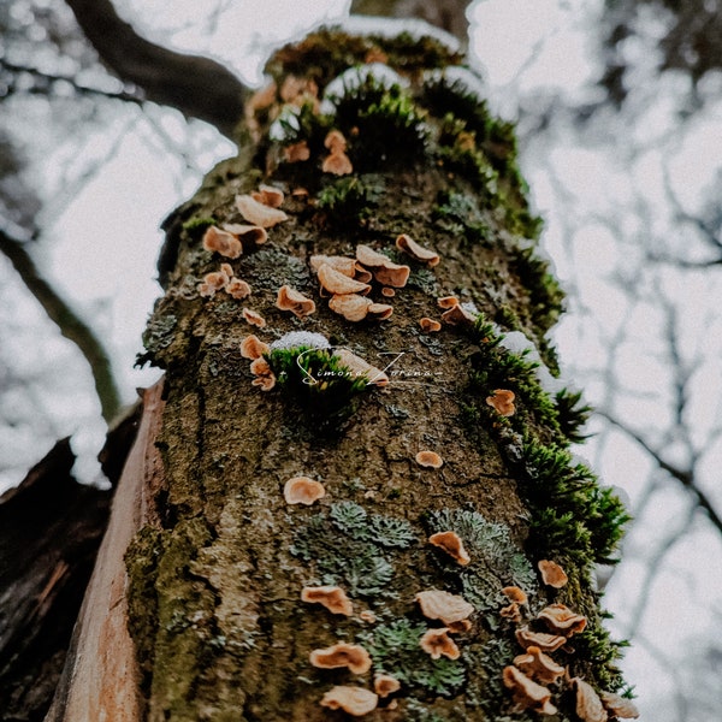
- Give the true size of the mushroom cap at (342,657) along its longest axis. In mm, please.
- 24 mm.
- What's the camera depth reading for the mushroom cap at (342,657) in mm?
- 284 mm.
